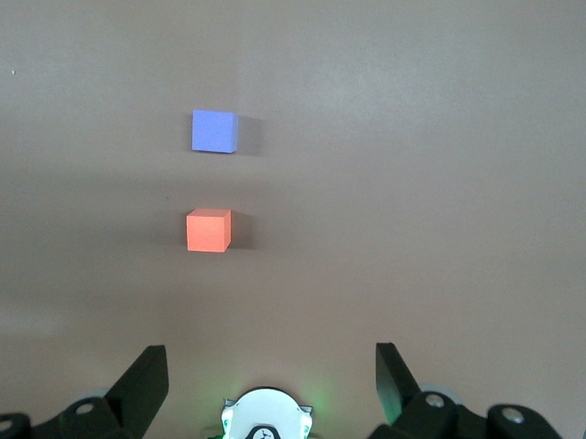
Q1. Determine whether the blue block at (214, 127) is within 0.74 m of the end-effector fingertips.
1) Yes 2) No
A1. 1) Yes

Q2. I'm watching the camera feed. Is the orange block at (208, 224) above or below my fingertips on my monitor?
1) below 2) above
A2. 2) above

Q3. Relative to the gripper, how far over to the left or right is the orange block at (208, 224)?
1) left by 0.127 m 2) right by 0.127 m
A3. 1) left by 0.127 m

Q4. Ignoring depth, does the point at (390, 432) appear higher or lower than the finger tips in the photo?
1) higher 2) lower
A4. 2) lower

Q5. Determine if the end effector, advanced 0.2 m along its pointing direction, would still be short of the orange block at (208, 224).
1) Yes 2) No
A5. 1) Yes

